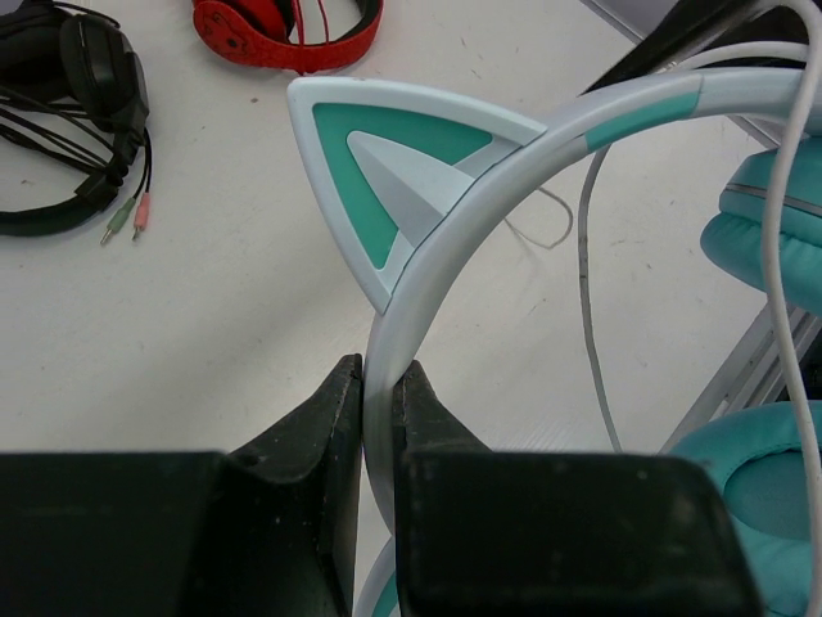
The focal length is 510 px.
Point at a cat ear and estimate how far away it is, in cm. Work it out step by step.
Location: (394, 153)
Endpoints: (304, 78), (450, 208)
Size in the image = √((450 − 304)² + (208 − 78)²) = 195 px
True size ≈ 4.0 cm
Depth = focal length × true size ÷ size in the image = 510 × 4.0 ÷ 195 = 10.5 cm
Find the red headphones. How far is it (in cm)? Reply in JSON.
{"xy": [247, 31], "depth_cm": 43.4}
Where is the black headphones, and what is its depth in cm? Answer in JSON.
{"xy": [58, 54], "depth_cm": 39.6}
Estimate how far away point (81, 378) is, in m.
0.37
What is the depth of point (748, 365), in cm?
45.7
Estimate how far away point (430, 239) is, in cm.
11.0
